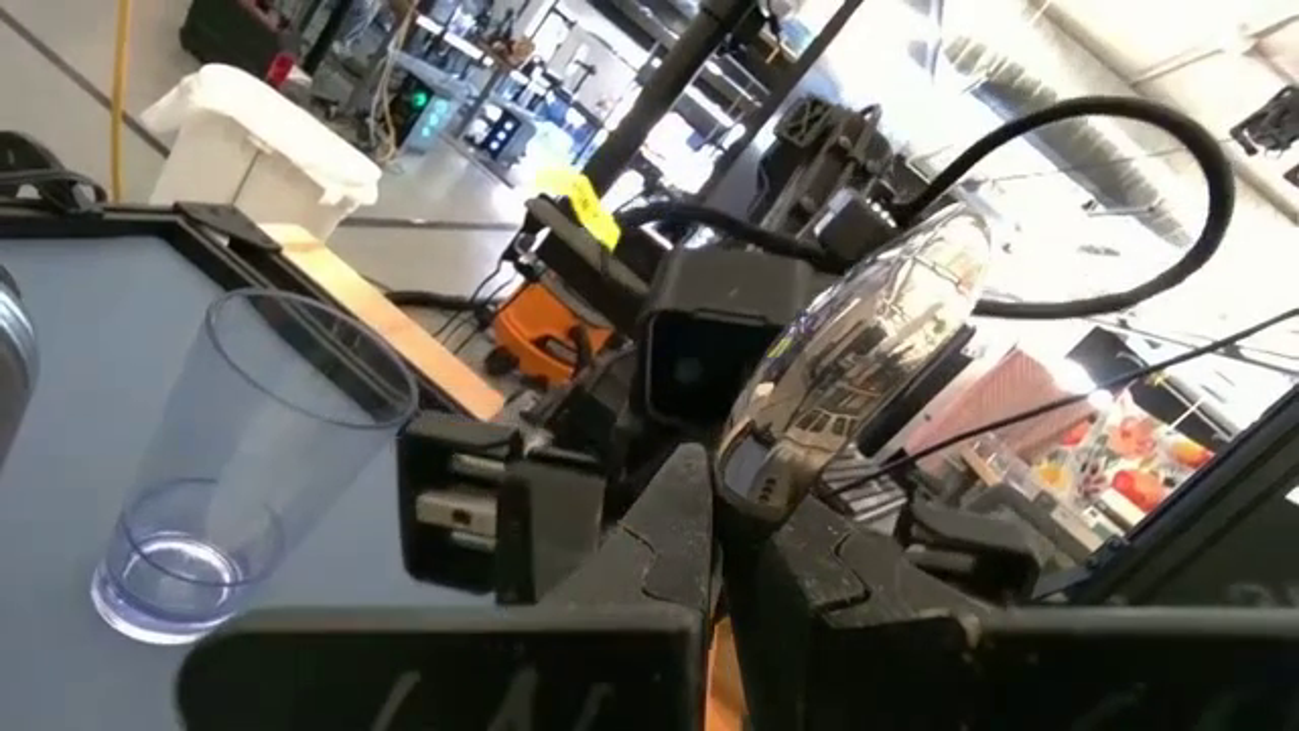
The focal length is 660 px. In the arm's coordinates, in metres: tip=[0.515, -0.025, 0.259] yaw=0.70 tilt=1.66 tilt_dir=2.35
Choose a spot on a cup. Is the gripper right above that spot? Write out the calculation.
Cup: at (224, 486)
Going straight down, the gripper lands: below the image
Error right in the image ~ -0.106 m
Error up in the image ~ 0.131 m
Image right, in the arm's axes = (cos(yaw), sin(yaw)) = (cos(0.70), sin(0.70)) = (0.765, 0.644)
Image up, in the arm's axes = (-sin(yaw), cos(yaw)) = (-0.644, 0.765)
Move = error right * image right + error up * image up = -0.106 * (0.765, 0.644) + 0.131 * (-0.644, 0.765) = (-0.165, 0.032) m
New position = tip + move = (0.515, -0.025) + (-0.165, 0.032) = (0.350, 0.007) m
Length of the move = sqrt((-0.165)**2 + 0.032**2) = 0.168 m
Lined up (within 0.02 m)? 0.168 >= 0.02, so no
